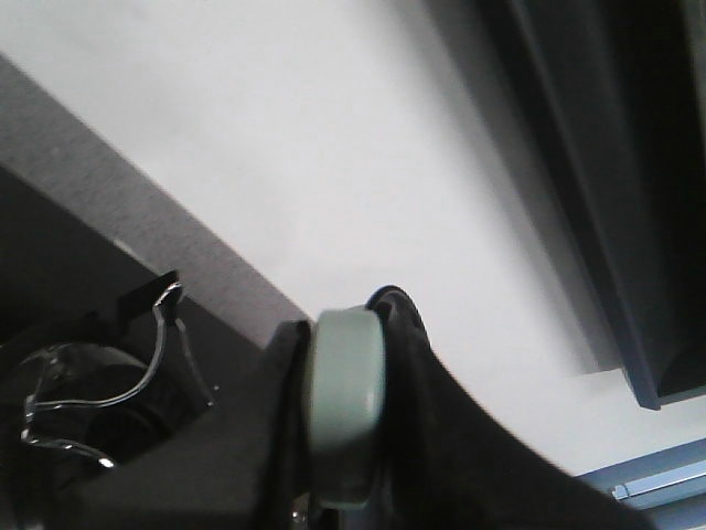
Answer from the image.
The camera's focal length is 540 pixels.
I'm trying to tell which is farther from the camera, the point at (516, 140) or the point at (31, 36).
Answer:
Looks like the point at (516, 140).
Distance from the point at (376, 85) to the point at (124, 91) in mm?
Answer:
Roughly 199 mm.
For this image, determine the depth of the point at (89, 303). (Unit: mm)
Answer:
It's roughly 360 mm from the lens.
